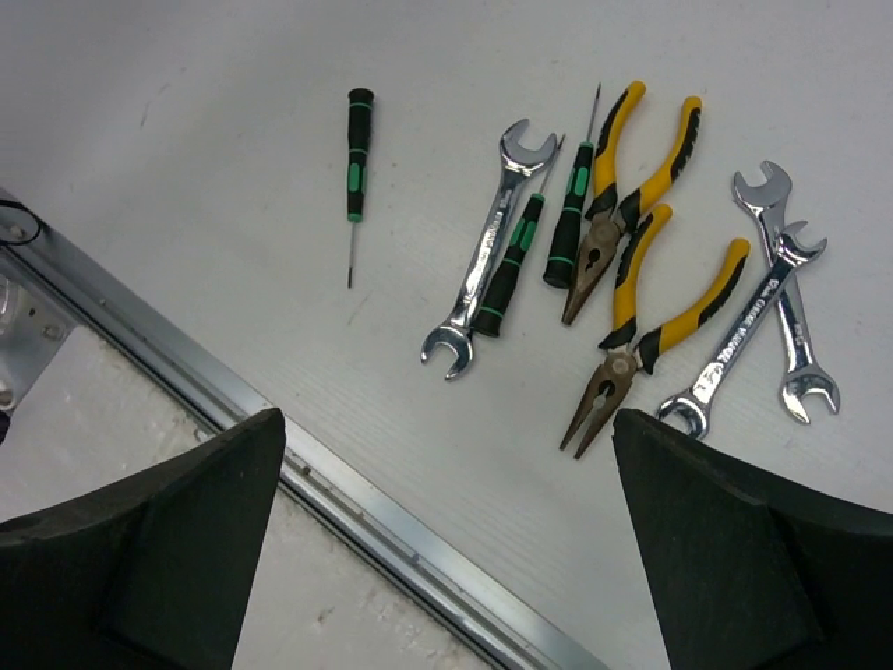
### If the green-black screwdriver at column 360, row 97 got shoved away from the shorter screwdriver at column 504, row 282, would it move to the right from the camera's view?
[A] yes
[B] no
B

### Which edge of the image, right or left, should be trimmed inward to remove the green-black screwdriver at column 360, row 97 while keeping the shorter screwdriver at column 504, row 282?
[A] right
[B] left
B

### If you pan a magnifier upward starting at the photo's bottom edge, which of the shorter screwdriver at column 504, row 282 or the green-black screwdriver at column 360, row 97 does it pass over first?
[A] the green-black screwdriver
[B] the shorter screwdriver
B

